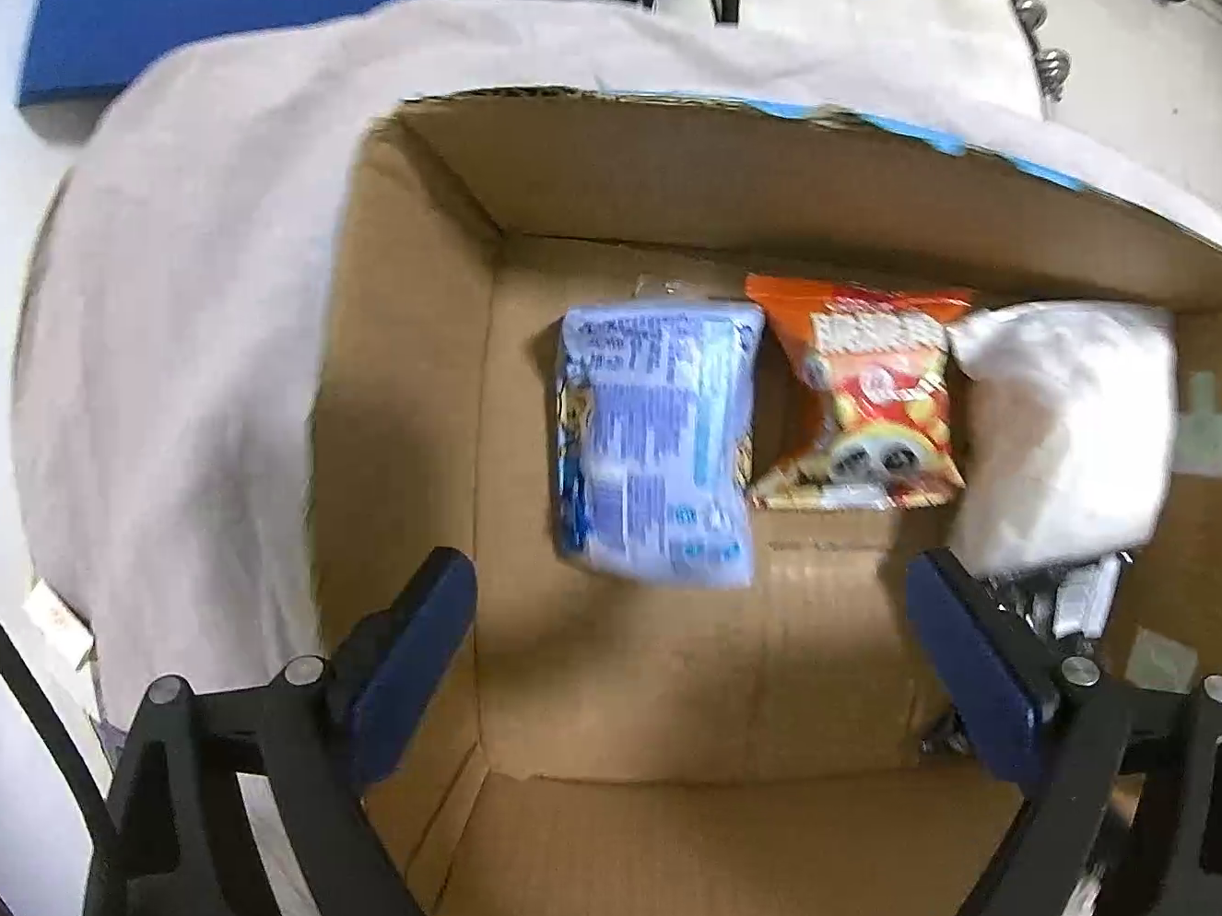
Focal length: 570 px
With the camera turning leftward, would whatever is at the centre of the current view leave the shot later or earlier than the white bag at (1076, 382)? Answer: later
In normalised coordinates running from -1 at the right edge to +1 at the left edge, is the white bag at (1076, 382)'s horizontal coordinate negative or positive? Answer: negative
